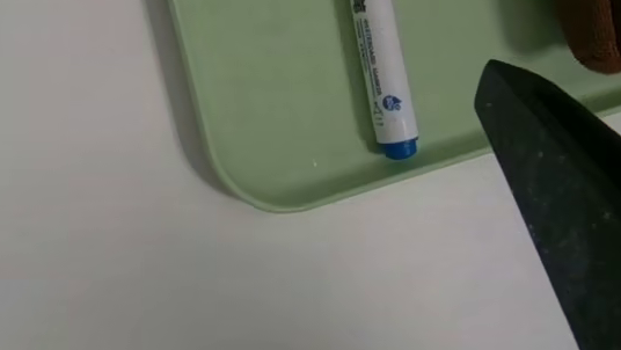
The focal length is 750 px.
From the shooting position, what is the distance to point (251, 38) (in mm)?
296

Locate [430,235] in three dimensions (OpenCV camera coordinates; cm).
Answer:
(4.9, 2.5, 34.1)

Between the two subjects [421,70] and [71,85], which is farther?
[421,70]

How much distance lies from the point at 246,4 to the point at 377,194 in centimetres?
9.8

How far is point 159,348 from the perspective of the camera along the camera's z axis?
11.69 inches

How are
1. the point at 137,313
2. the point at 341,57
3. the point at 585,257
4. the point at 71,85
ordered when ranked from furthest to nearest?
1. the point at 341,57
2. the point at 137,313
3. the point at 71,85
4. the point at 585,257

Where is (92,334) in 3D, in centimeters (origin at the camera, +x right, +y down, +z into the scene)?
(-8.4, 6.2, 28.5)

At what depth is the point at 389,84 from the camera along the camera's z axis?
1.003 feet

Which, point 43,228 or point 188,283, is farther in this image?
point 188,283

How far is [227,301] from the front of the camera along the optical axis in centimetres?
30.7

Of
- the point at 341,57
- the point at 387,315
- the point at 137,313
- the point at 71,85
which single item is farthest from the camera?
the point at 387,315

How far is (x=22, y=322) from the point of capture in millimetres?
274

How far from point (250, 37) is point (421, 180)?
9.7 cm

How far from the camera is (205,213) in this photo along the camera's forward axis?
11.78 inches

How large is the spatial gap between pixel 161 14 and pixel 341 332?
151 millimetres

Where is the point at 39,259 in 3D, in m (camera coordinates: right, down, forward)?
(-0.102, 0.033, 0.274)

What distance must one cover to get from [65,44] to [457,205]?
18.1 cm

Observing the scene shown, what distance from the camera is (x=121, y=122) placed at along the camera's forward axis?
28.1 cm

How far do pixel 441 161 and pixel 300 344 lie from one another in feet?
0.315

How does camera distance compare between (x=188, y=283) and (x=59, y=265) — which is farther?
(x=188, y=283)

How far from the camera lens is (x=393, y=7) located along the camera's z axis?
320 mm

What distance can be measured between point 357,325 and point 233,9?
14.1cm

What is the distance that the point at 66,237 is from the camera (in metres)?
0.277
